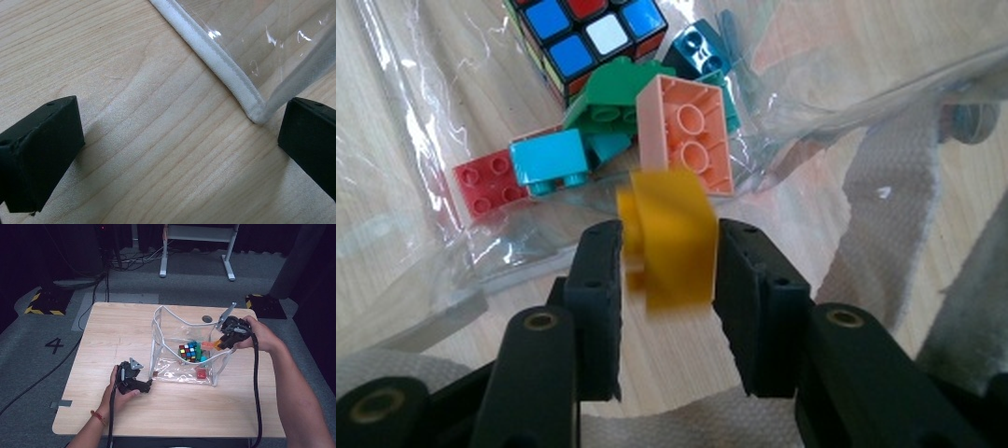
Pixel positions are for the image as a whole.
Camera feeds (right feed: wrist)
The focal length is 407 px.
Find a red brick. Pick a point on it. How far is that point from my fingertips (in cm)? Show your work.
Where the fingertips would meet: at (667, 255), depth ≈ 11.2 cm
Red brick: at (484, 182), depth ≈ 20.8 cm
Forward = object depth - fingertip depth = 20.8 - 11.2 = 9.6 cm
Right of the fingertips ≈ -8.6 cm
Down from the fingertips ≈ -3.1 cm
Straight-line distance = √(forward² + right² + down²) = √(9.6² + (-8.6)² + (-3.1)²) = 13.3 cm
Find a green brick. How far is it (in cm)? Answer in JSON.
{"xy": [615, 97], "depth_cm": 17.1}
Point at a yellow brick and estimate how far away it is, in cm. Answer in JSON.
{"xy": [670, 231], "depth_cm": 10.5}
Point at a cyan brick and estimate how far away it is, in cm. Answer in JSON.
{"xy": [552, 157], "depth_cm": 17.8}
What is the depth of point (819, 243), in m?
0.252
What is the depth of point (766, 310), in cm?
7.4
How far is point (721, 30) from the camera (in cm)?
24.1
